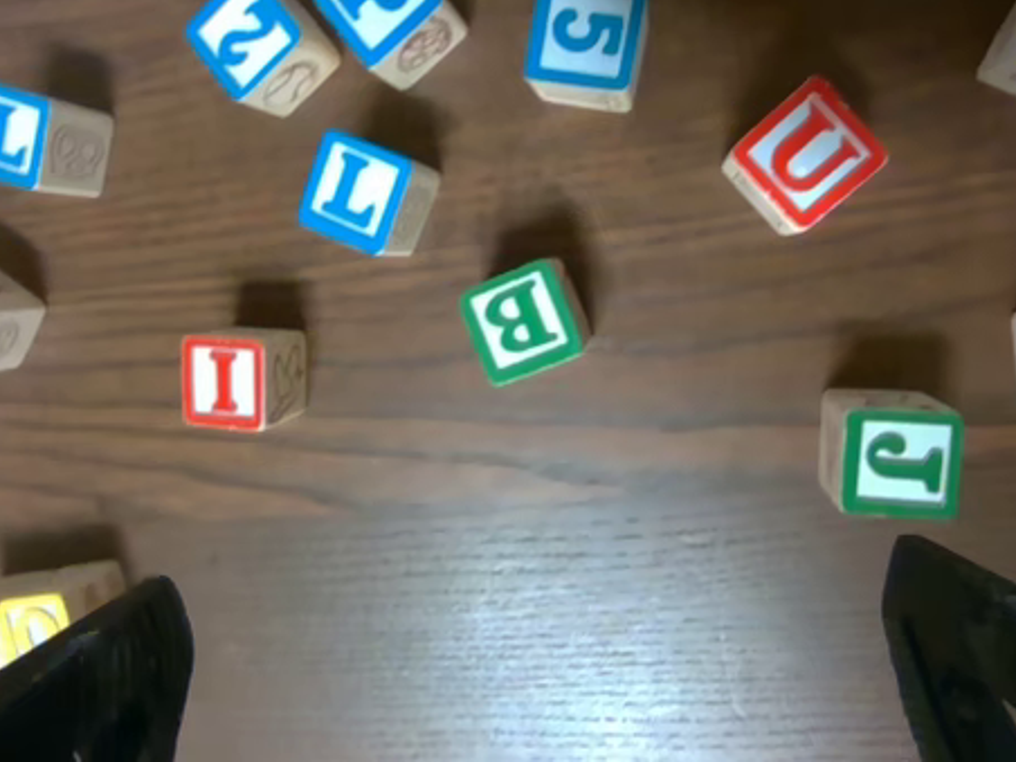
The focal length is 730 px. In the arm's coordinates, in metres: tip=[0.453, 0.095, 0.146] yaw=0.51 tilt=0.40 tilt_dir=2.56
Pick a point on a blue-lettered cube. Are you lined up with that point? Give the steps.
Blue-lettered cube: pixel (592, 10)
Where the gripper would land: (602, 426)
Gap right in the picture ≈ -0.002 m
Gap up in the picture ≈ 0.121 m
Picture right, in the arm's axes = (cos(yaw), sin(yaw)) = (cos(0.51), sin(0.51)) = (0.873, 0.488)
Picture up, in the arm's axes = (-sin(yaw), cos(yaw)) = (-0.488, 0.873)
Move = gap right × picture right + gap up × picture up = -0.002 × (0.873, 0.488) + 0.121 × (-0.488, 0.873) = (-0.061, 0.105) m
Goal = tip + move = (0.453, 0.095) + (-0.061, 0.105) = (0.392, 0.200) m
Length of the move = √((-0.061)² + 0.105²) = 0.121 m
Lined up (within 0.02 m)? 0.121 ≥ 0.02, so no
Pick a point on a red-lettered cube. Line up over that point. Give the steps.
Red-lettered cube: pixel (812, 153)
Where the gripper would land: (602, 426)
Gap right in the picture ≈ 0.057 m
Gap up in the picture ≈ 0.082 m
Picture right, in the arm's axes = (cos(yaw), sin(yaw)) = (cos(0.51), sin(0.51)) = (0.873, 0.488)
Picture up, in the arm's axes = (-sin(yaw), cos(yaw)) = (-0.488, 0.873)
Move = gap right × picture right + gap up × picture up = 0.057 × (0.873, 0.488) + 0.082 × (-0.488, 0.873) = (0.010, 0.099) m
Goal = tip + move = (0.453, 0.095) + (0.010, 0.099) = (0.463, 0.194) m
Length of the move = √(0.010² + 0.099²) = 0.100 m
Already lined up (within 0.02 m)? 0.100 ≥ 0.02, so no
